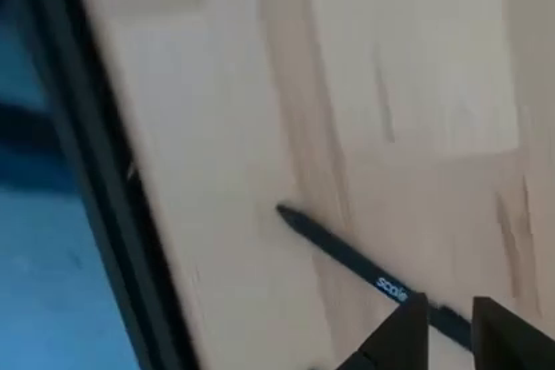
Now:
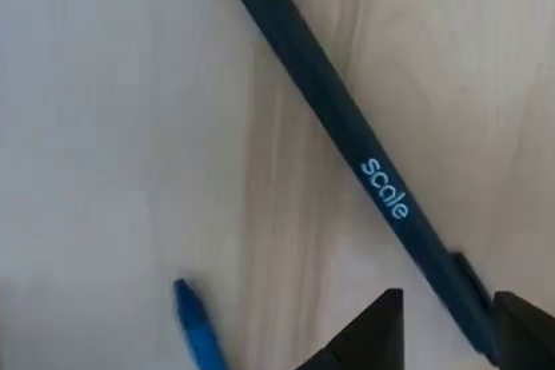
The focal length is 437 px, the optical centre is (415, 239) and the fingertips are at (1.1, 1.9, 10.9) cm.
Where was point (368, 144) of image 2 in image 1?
[376, 272]
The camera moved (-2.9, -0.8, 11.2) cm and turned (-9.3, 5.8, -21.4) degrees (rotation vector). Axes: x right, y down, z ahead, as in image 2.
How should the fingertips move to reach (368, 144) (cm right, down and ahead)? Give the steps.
Same point in image 1: (376, 272)
Lens distortion: small
Without the rotation = (376, 272) rotated by (9.3, -5.8, 21.4) degrees = (335, 177)
Disparity in x = 335 - 368 = -33 px
Pixels from centre = 335 - 415 = -80 px
Depth = (focal length × move right - pixels from centre × move ahead) / disparity = (437 × (-2.9) - (-80) × 11.2) / (-33) = (-1267.3 - (-896)) / (-33) = -371.3 / (-33) = 11.3 cm
Right of the camera = (x - centre x) × depth / focal length = (368 - 415) × 11.3 / 437 = -1.2 cm
Down from the camera = (y - centre y) × depth / focal length = (144 - 239) × 11.3 / 437 = -2.5 cm
From the fingertips = (right, down, depth) - fingertips = (-1.2, -2.5, 11.3) - (1.1, 1.9, 10.9) = (-2.3, -4.4, 0.4) cm
Between the fingers? no
